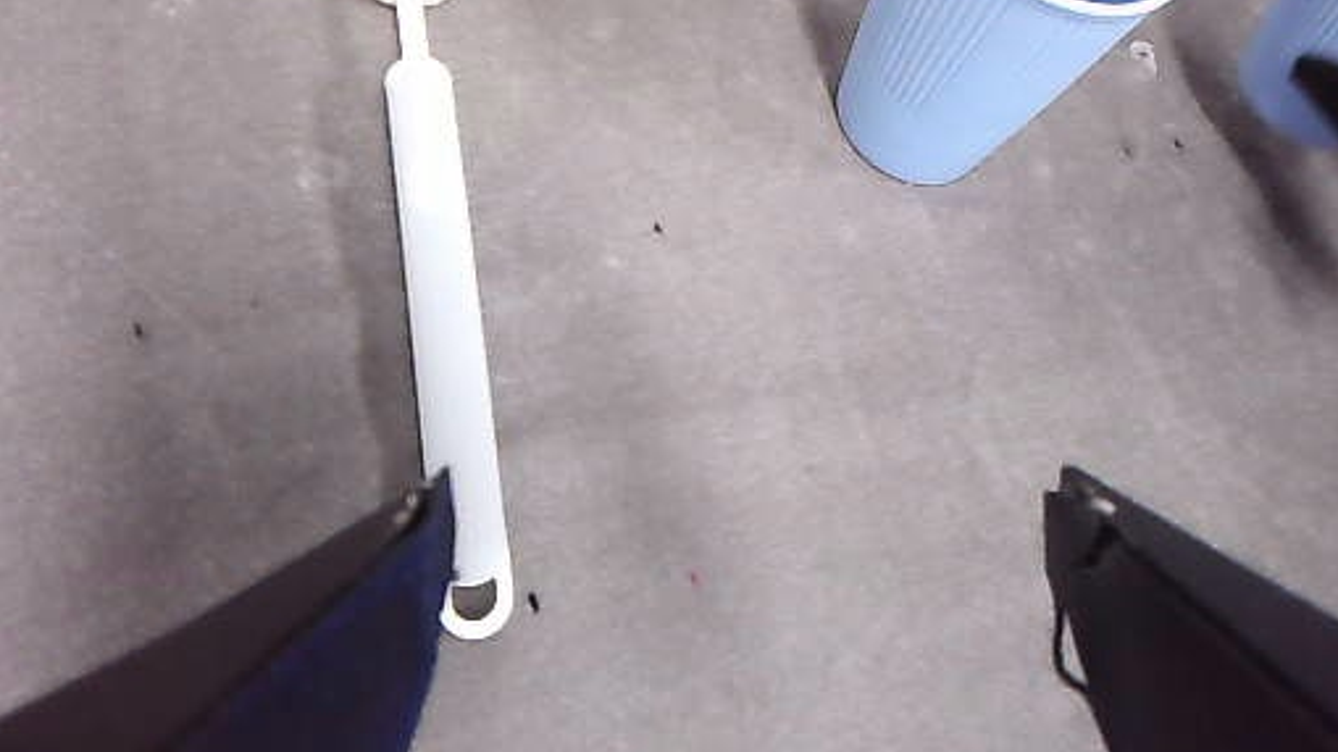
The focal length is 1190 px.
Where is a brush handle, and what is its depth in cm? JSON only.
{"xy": [445, 308], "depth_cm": 32.3}
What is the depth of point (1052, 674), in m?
0.342
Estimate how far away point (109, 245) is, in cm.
32.3
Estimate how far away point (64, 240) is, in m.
0.320
